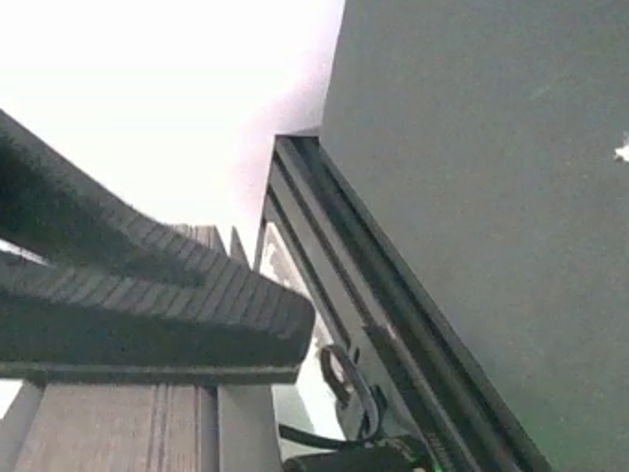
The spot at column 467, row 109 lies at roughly 0.316 metres from the camera.
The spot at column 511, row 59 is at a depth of 0.286 metres.
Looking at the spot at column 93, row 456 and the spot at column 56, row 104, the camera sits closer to the spot at column 93, row 456.
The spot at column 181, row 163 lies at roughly 0.545 metres from the camera.
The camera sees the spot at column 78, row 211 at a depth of 0.103 metres.
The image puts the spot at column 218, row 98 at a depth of 0.527 metres.
